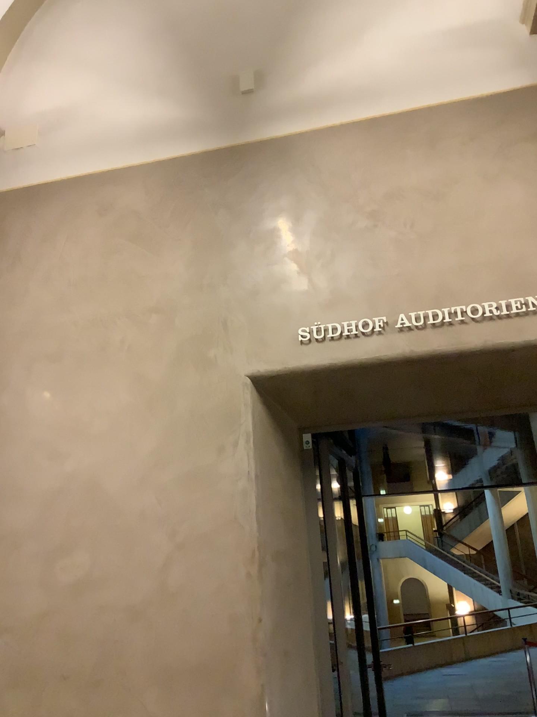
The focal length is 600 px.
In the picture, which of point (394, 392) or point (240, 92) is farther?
point (240, 92)

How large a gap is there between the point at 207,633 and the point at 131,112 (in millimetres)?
3181

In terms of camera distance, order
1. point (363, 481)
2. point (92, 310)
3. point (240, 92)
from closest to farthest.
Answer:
point (92, 310) → point (240, 92) → point (363, 481)

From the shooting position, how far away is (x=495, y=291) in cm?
301

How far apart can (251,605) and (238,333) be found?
1.37 metres

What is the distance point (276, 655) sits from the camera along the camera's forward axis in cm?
284

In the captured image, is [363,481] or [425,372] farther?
[363,481]

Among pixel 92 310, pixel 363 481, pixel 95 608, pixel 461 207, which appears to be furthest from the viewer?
pixel 363 481

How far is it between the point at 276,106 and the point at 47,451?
8.07 ft

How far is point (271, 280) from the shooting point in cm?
332

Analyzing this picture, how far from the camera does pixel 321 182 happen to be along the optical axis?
11.3 ft

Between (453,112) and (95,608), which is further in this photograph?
(453,112)

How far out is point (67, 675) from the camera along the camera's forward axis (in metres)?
2.87

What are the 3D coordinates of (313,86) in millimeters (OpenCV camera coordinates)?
(284, -1629, 3676)

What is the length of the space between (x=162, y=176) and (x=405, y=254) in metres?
1.61

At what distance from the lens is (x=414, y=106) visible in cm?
346

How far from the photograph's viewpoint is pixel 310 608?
3256mm

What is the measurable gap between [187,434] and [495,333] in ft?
5.38

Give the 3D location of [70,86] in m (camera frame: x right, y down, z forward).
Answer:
(-1.37, -1.83, 4.14)

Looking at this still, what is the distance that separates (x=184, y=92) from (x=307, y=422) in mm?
2284

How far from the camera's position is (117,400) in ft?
10.8

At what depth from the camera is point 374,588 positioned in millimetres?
4656

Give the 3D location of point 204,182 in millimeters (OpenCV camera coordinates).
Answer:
(-386, -1030, 3637)
